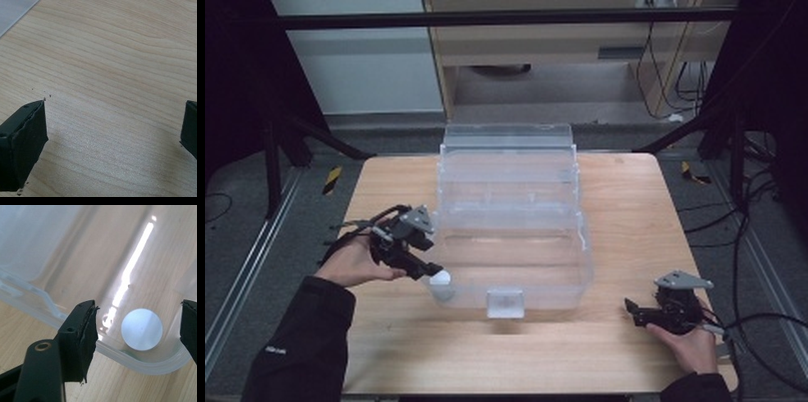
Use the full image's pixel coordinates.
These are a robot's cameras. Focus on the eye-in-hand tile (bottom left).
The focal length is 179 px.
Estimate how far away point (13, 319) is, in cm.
24.0
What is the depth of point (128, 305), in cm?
23.3
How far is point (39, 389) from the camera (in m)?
0.048
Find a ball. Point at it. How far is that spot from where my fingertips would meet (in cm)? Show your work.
Where the fingertips would meet: pixel (135, 315), depth ≈ 11.4 cm
Ball: pixel (142, 329), depth ≈ 22.3 cm
Forward = object depth − fingertip depth = 22.3 − 11.4 = 10.9 cm
Right of the fingertips ≈ 1.7 cm
Down from the fingertips ≈ 2.5 cm
Straight-line distance = √(forward² + right² + down²) = √(10.9² + 1.7² + 2.5²) = 11.3 cm
